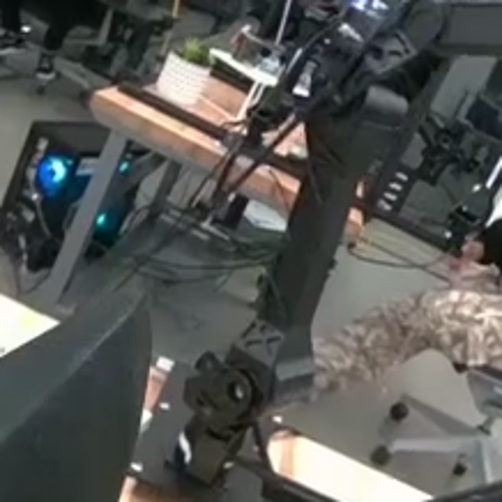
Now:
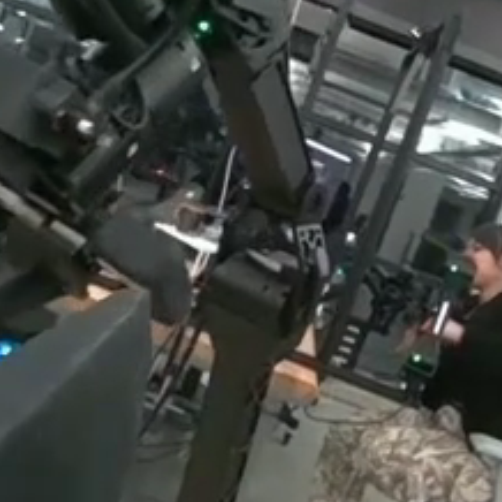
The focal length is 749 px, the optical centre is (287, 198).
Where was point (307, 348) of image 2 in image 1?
[358, 191]
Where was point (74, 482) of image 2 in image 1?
on the gripper
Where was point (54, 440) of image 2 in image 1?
on the gripper
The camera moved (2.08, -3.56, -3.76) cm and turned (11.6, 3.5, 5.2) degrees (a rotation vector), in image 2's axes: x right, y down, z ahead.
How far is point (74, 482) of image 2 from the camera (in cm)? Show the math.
In image 1: it moves with the camera, so can't triangulate
Depth by eye: about 7.9 cm
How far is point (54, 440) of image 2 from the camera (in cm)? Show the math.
In image 1: it moves with the camera, so can't triangulate
Depth by eye: about 7.3 cm
